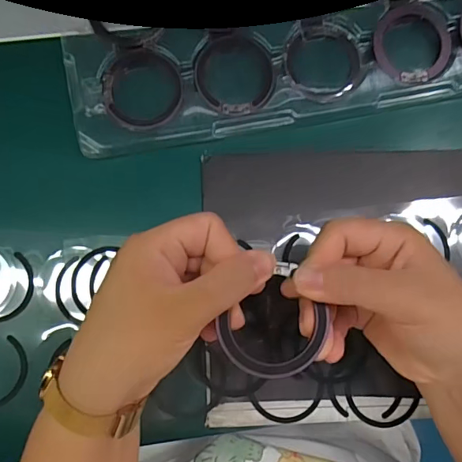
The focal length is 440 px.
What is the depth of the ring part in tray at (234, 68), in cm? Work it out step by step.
Edges: (233, 28), (233, 115)
True size ~ 6.2 cm
Size in the image = 115 - 28 = 87 px
Distance from the camera = focal length * true size / size in the image = 440 * 6.2 / 87 = 31.4 cm
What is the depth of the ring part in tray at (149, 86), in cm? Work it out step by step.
Edges: (142, 47), (142, 129)
True size ~ 5.8 cm
Size in the image = 129 - 47 = 82 px
Distance from the camera = focal length * true size / size in the image = 440 * 5.8 / 82 = 31.1 cm
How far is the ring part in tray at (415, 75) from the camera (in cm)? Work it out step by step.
Edges: (412, 1), (412, 84)
True size ~ 6.1 cm
Size in the image = 84 - 1 = 83 px
Distance from the camera = focal length * true size / size in the image = 440 * 6.1 / 83 = 32.3 cm
